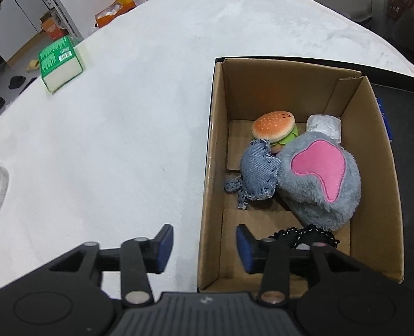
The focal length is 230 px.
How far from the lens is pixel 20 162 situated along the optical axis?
333 mm

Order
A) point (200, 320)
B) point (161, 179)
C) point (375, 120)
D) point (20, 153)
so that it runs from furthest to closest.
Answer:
point (20, 153) > point (161, 179) > point (375, 120) > point (200, 320)

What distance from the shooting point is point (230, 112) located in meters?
0.241

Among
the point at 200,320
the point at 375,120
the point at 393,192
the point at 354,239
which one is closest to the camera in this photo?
the point at 200,320

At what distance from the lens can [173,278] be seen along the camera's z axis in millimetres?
209

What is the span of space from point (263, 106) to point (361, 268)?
7.54 inches

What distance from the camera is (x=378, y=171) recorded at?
0.487ft

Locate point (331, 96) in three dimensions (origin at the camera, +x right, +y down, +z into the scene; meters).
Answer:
(0.125, -0.072, 0.199)

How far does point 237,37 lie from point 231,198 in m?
0.283

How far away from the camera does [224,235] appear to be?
0.206m

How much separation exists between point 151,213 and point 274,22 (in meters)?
0.390

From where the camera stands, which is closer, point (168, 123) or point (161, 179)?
point (161, 179)

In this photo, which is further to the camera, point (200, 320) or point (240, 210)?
point (240, 210)

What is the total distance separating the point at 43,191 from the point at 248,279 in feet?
1.036

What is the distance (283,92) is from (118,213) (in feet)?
0.721

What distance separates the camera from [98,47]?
1.412 feet

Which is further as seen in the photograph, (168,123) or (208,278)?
(168,123)

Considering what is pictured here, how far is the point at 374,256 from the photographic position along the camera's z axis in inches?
5.56

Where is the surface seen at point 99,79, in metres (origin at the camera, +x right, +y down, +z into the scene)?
(-0.200, -0.167, 0.374)

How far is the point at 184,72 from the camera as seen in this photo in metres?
0.330

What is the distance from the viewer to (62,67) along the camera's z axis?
370mm

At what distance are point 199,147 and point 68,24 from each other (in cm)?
150.6

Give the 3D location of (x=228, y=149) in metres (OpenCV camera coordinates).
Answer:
(0.023, -0.020, 0.243)
